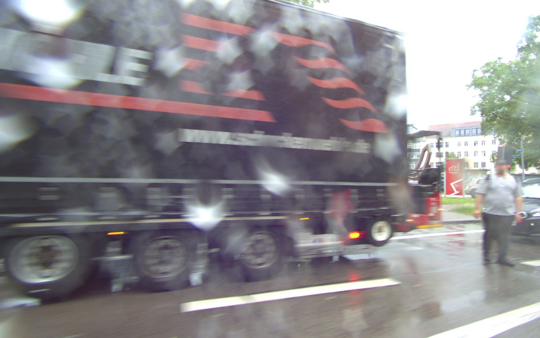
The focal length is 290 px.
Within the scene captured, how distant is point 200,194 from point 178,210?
339 millimetres

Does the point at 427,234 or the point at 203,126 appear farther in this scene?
the point at 427,234

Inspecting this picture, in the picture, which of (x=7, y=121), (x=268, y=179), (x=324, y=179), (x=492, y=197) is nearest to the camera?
(x=7, y=121)

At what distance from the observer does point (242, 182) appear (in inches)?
164

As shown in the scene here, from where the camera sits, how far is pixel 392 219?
5988 millimetres

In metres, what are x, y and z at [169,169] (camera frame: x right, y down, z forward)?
(-1.31, 0.01, 3.83)

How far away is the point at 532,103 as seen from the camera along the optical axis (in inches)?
571

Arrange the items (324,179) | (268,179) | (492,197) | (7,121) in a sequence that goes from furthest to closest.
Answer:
(492,197) → (324,179) → (268,179) → (7,121)

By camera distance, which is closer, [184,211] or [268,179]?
[184,211]

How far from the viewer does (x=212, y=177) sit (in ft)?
13.2

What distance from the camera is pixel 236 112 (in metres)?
4.13

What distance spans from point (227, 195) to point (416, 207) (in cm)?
399

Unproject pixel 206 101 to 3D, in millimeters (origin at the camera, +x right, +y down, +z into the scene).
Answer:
(-863, -872, 3983)

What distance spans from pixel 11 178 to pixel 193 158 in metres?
1.95

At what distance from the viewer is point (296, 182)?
445cm

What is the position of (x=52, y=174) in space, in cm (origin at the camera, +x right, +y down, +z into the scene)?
(-246, 7, 335)

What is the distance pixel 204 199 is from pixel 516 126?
1851cm

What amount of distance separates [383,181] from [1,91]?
5327 millimetres

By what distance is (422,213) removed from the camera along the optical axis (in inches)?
228

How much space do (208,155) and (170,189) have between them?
0.65m

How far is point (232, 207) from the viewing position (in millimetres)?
4052

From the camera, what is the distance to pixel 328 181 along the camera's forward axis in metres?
4.68
